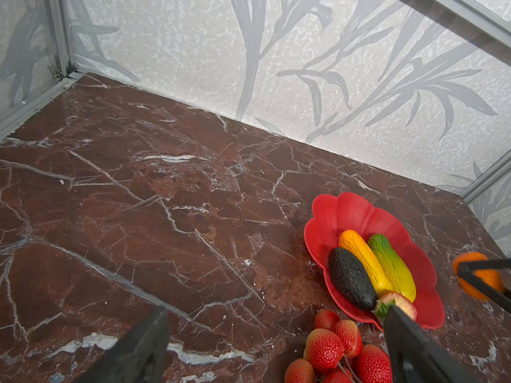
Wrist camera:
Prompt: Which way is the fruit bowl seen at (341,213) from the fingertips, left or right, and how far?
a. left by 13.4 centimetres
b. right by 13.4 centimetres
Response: b.

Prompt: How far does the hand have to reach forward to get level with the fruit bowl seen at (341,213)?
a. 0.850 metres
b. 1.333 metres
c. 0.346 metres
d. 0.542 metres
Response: c.

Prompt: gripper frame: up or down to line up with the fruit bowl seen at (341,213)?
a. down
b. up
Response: a.

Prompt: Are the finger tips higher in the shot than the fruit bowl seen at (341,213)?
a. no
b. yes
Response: a.

